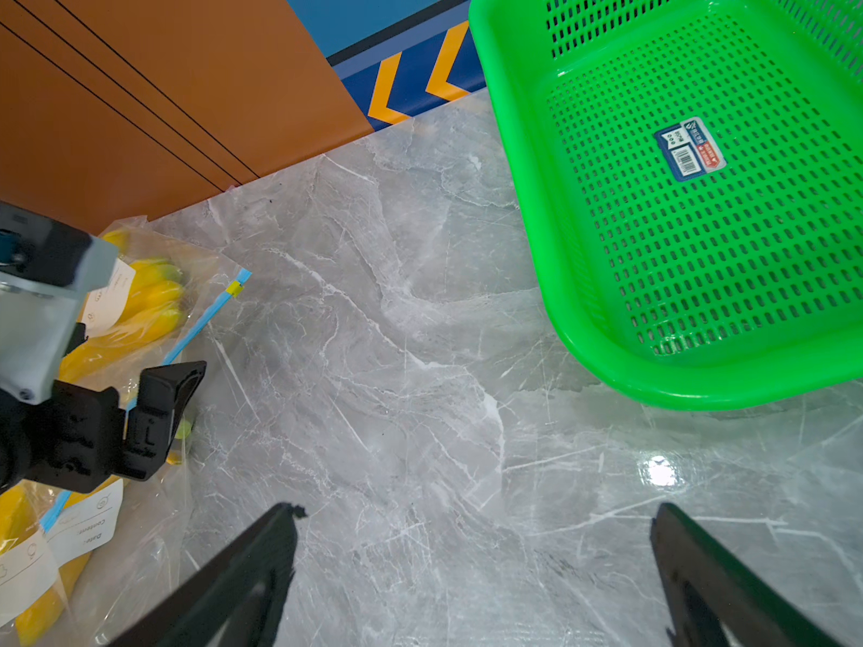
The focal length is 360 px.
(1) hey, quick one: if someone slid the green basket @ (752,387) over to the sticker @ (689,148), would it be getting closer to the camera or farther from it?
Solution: farther
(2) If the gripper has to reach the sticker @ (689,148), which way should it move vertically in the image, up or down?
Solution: up
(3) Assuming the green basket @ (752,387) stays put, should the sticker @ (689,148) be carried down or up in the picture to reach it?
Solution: down
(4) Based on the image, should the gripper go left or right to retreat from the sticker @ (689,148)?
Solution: left
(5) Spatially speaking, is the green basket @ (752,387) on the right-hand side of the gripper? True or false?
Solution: true
